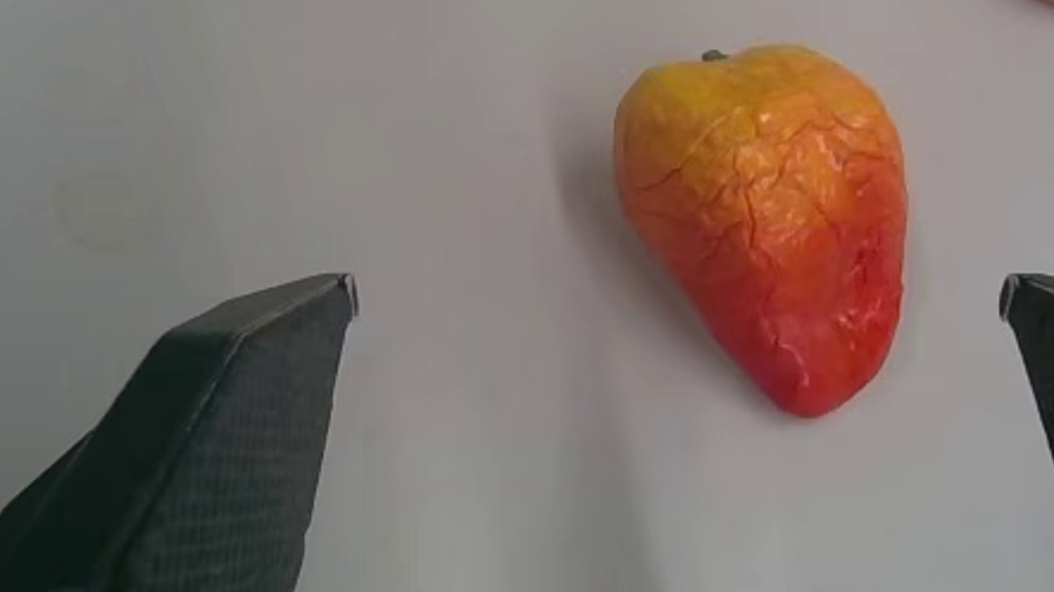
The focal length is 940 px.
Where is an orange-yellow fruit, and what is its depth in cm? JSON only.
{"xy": [757, 160], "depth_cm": 16.8}
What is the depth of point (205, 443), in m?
0.065
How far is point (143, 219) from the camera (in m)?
0.190
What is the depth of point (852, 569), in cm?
18.6
